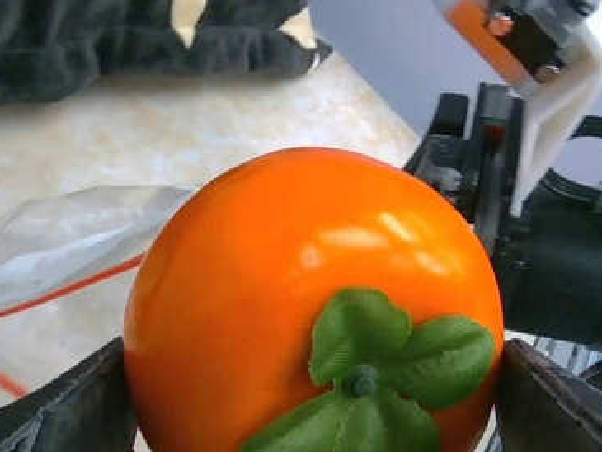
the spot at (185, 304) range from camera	0.111 metres
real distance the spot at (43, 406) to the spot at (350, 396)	0.051 metres
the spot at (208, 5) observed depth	0.530 metres
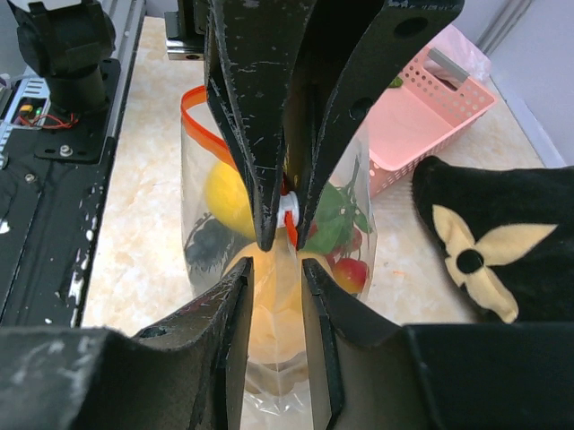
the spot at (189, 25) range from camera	0.136 metres
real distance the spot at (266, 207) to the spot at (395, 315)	0.322 metres
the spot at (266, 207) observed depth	0.140 metres
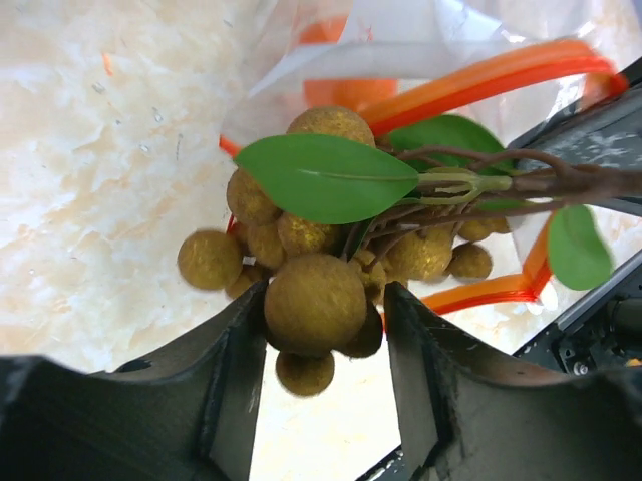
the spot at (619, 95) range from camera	0.106 metres
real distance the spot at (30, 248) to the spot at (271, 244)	0.189 metres
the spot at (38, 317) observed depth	0.234 metres
